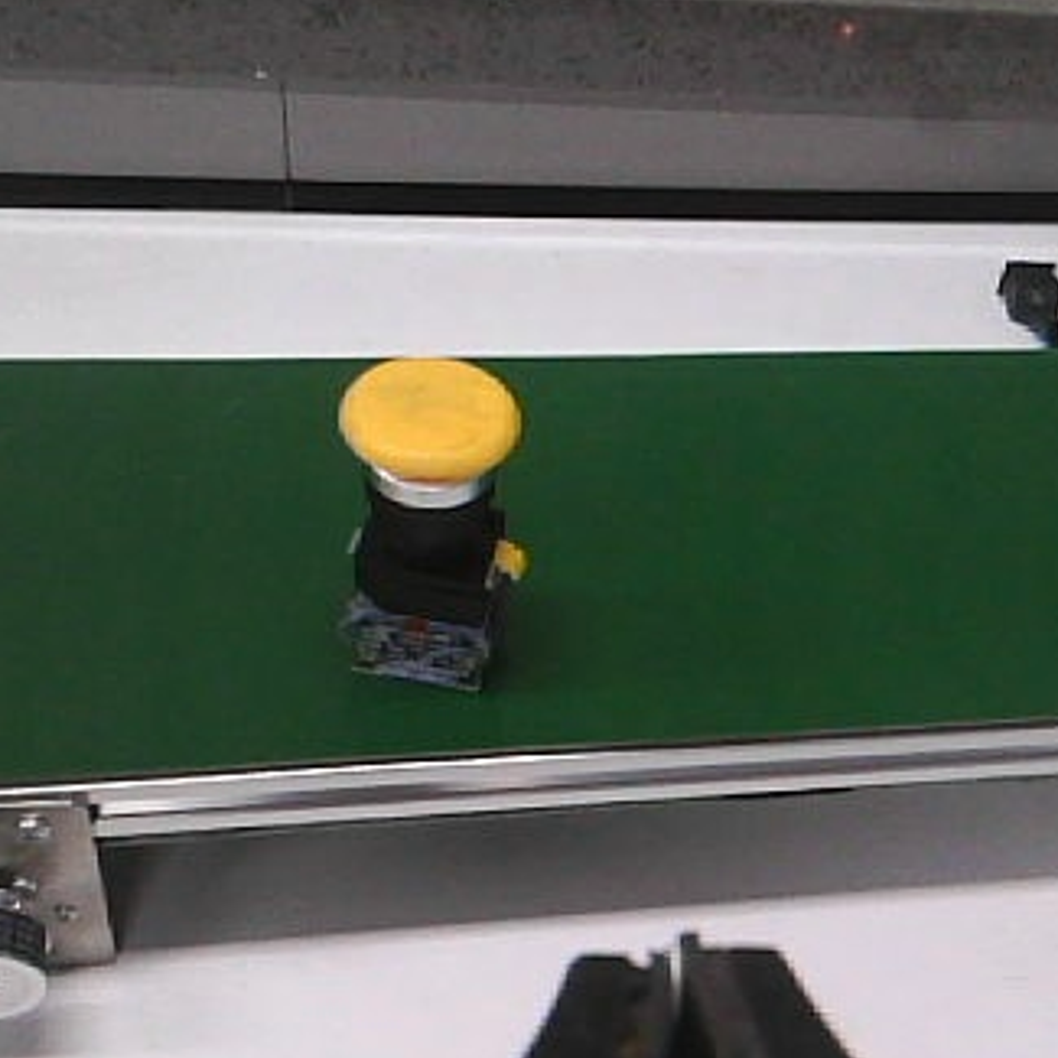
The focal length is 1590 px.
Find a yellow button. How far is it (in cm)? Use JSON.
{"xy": [431, 421], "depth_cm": 33.8}
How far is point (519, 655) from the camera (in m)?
0.392
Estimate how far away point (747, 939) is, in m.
0.429
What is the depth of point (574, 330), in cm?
59.3
